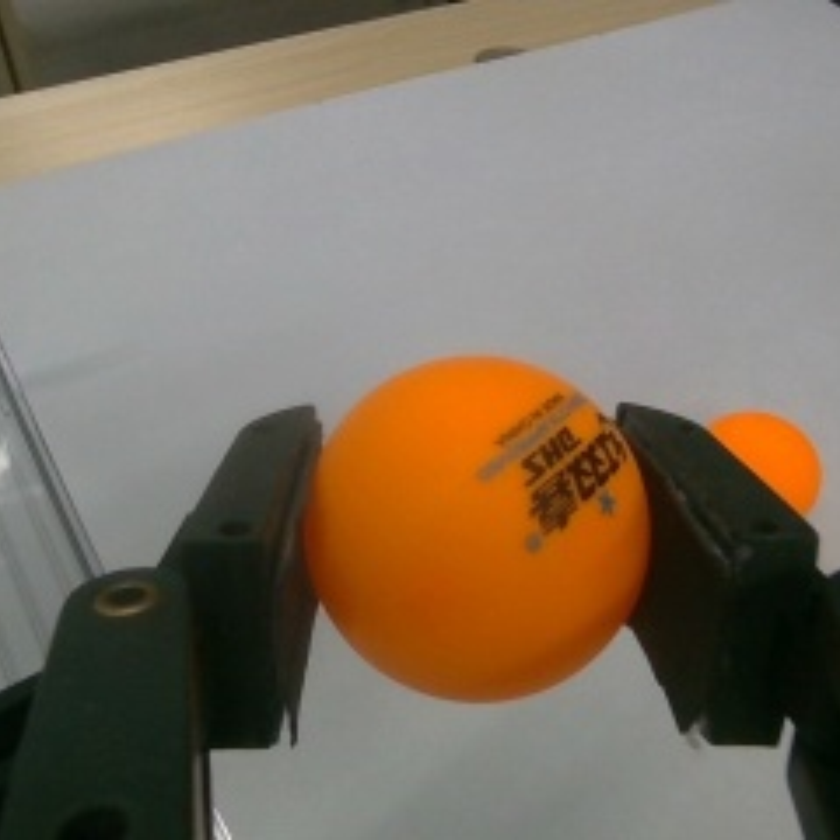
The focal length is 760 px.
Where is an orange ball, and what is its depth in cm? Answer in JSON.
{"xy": [771, 446], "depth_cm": 22.6}
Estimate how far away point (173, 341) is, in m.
0.27
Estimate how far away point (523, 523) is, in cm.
6.7
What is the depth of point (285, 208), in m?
0.32
